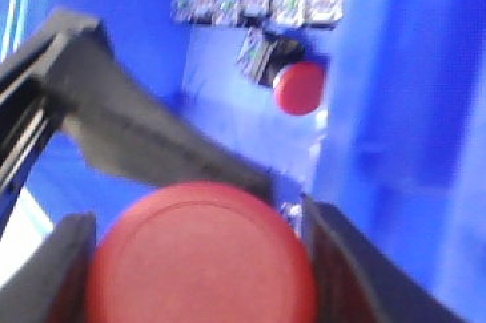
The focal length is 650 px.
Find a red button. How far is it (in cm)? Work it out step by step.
Location: (204, 297)
Edge pixels: (87, 297), (316, 297)
Size in pixels = 316 - 87 = 229 px
Real size ≈ 3.5 cm
Depth = focal length * real size / size in pixels = 650 * 3.5 / 229 = 9.9 cm
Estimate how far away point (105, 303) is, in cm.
9.9
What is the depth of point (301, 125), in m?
0.454
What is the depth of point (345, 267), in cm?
9.0
